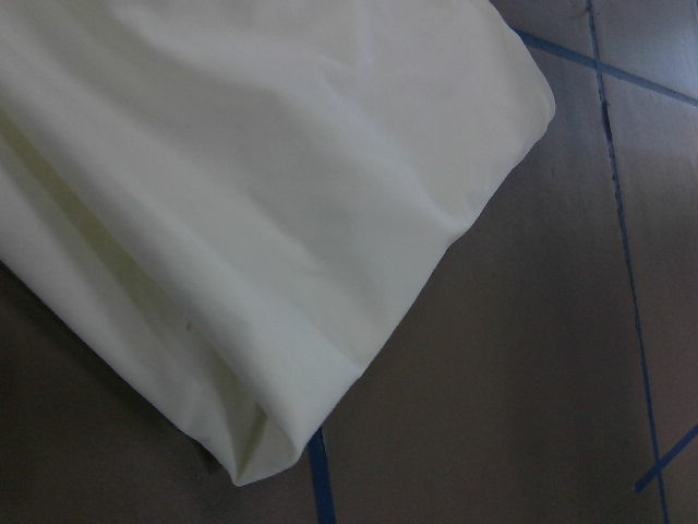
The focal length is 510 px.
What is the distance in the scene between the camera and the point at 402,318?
286 millimetres

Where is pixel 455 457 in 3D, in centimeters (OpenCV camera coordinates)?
(6.3, 11.6, 30.5)

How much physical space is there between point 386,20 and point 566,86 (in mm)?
231

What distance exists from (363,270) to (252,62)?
11.2cm

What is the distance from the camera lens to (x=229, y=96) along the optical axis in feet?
0.73

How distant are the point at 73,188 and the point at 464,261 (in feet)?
0.75

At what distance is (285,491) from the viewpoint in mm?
228

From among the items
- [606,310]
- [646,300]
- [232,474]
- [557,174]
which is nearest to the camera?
[232,474]

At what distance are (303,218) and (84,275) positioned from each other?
0.10 meters

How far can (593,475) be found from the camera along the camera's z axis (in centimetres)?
40.8

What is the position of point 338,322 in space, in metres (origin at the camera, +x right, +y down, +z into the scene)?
(-0.005, 0.028, 0.251)

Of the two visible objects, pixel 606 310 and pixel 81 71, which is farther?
pixel 606 310

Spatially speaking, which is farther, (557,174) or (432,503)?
(557,174)

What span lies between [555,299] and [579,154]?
0.470 ft

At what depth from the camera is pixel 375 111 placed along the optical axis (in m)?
0.28

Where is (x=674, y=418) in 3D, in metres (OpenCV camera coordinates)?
(0.336, 0.159, 0.521)

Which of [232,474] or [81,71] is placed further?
[232,474]

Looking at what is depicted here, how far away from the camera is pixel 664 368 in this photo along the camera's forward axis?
20.49 inches

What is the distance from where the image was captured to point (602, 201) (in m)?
0.47

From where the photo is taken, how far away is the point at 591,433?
0.41 m

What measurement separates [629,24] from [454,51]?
1.196 feet

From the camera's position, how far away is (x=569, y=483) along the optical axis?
0.38 metres

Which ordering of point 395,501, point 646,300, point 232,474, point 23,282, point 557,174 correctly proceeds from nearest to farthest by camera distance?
point 23,282 → point 232,474 → point 395,501 → point 557,174 → point 646,300
